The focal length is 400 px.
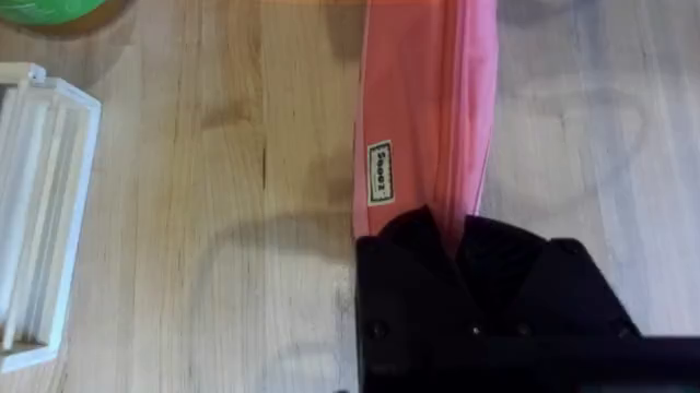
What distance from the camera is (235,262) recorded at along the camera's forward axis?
27.6 centimetres

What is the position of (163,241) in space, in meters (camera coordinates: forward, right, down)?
(0.281, -0.129, 0.029)

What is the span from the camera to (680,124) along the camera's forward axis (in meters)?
0.28

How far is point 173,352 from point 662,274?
0.33 m

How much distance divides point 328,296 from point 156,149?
6.52 inches

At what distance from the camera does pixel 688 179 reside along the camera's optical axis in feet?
0.89

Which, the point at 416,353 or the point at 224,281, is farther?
the point at 224,281

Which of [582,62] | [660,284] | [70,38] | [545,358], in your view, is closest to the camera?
[545,358]

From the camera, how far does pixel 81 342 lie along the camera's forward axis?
273mm

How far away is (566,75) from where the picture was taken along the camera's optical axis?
0.940 feet

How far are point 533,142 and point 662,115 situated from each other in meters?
0.09

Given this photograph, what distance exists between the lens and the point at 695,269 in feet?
0.85

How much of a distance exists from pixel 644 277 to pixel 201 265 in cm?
29.7

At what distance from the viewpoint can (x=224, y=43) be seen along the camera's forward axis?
0.30 metres

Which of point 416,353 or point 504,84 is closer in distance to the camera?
point 416,353

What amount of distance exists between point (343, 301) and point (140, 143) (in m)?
0.19

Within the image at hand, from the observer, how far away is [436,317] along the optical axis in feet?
0.35

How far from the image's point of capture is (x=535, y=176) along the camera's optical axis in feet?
0.90

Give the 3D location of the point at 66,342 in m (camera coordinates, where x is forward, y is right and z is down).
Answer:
(0.273, -0.193, 0.097)

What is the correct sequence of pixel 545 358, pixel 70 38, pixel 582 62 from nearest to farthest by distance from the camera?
1. pixel 545 358
2. pixel 582 62
3. pixel 70 38

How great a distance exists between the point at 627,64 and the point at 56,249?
42.4 cm

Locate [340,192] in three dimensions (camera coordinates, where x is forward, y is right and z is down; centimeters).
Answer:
(28.0, -0.4, -0.6)

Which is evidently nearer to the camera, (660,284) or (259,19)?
(660,284)
